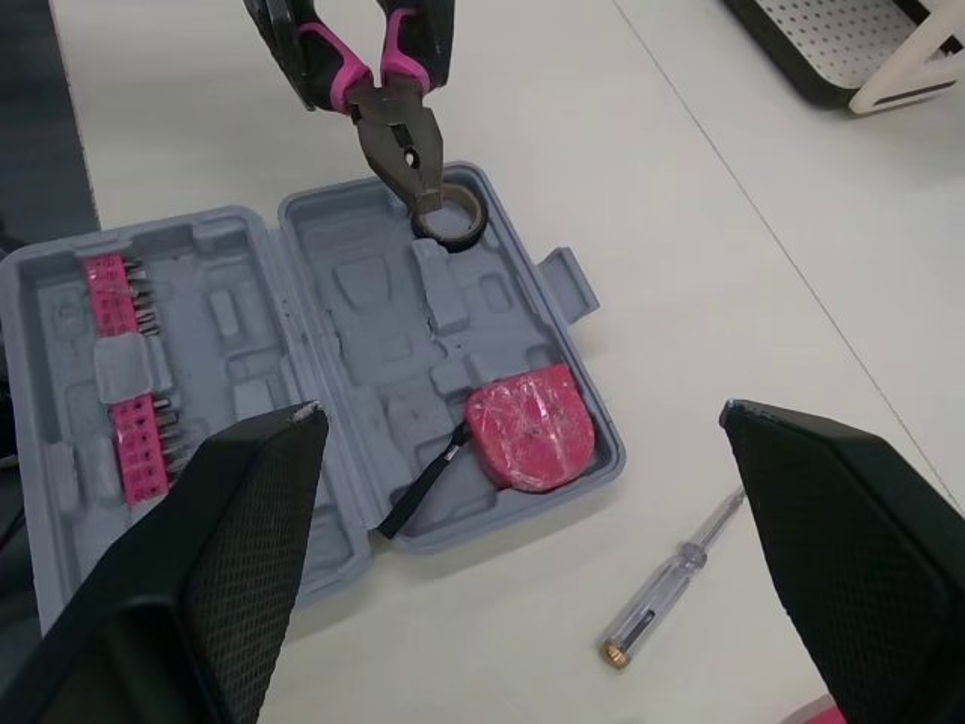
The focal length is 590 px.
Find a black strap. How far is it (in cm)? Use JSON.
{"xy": [410, 501], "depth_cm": 25.8}
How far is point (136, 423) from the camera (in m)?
0.251
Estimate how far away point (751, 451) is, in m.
0.093
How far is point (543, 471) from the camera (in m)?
0.274
